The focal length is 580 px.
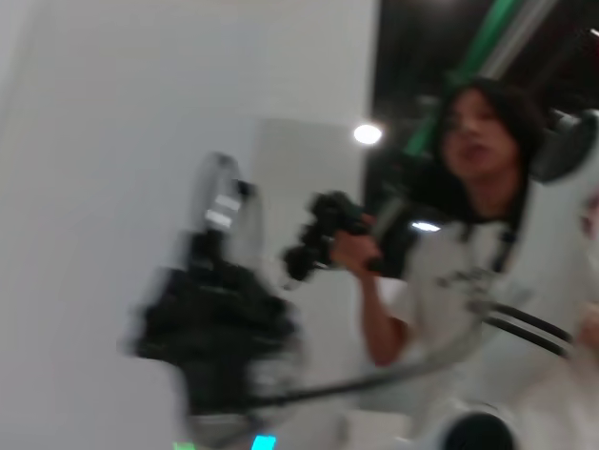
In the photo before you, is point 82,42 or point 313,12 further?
point 313,12

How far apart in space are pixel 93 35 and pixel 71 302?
0.455 metres

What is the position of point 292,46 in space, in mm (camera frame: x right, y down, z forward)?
(-25, -667, 2176)

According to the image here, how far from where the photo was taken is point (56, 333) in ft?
2.643

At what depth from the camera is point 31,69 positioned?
3.059 ft

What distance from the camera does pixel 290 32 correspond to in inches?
86.23

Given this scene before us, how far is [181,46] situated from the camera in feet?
3.314

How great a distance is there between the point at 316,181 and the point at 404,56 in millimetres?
2337

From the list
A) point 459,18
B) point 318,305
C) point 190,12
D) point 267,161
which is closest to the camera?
point 190,12

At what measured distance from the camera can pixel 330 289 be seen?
1.649 metres

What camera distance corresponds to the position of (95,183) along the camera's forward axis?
0.892 meters

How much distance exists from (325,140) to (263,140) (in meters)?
0.224

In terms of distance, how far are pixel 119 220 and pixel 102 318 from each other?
0.150 m

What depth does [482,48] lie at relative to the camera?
2904 millimetres

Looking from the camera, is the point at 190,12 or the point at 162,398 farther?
the point at 190,12

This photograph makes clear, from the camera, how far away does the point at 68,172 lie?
88.7 cm

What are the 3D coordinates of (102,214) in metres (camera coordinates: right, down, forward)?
(-0.298, -0.017, 0.878)
